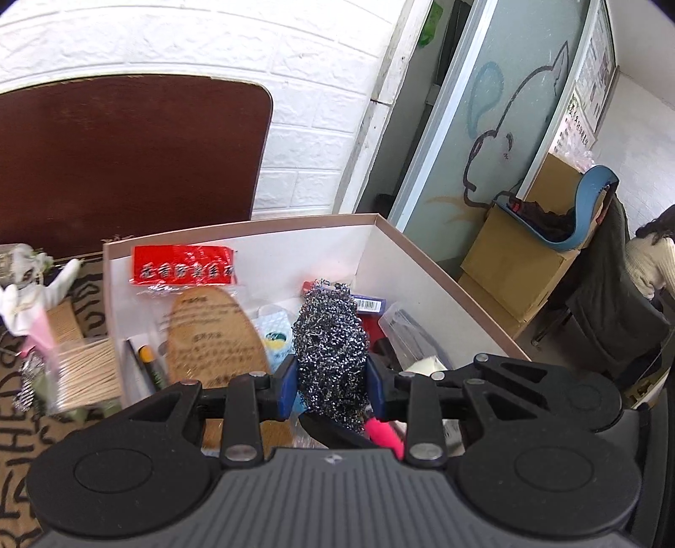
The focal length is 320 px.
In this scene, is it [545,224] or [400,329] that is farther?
[545,224]

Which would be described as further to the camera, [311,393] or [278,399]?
[311,393]

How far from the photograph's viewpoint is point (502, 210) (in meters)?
0.897

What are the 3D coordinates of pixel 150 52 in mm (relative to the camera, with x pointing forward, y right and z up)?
(242, -213, 274)

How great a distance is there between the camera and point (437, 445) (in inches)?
2.42

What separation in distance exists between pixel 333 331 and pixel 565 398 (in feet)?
0.381

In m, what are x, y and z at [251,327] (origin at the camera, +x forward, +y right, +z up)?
(0.240, -0.064, -0.033)

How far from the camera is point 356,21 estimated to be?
356mm

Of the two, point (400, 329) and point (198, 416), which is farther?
point (400, 329)

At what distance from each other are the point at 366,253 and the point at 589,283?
132.7 cm

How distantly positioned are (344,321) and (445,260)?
98.2 cm

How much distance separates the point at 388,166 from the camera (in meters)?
1.828

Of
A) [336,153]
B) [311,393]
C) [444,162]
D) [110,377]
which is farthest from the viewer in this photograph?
[444,162]

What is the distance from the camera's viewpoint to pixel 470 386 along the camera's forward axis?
0.291ft

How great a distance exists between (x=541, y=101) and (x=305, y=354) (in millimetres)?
1186

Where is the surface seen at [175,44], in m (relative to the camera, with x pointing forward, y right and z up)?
(0.255, -0.187, 0.288)

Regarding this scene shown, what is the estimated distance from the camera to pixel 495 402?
81mm

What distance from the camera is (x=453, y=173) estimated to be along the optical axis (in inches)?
28.88

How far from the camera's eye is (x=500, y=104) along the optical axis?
653mm

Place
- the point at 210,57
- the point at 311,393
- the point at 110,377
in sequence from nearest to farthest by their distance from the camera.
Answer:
the point at 311,393, the point at 110,377, the point at 210,57

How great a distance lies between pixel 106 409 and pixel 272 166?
40.8 cm

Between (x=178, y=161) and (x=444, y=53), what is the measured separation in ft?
6.361

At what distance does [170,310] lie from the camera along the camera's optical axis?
0.238m
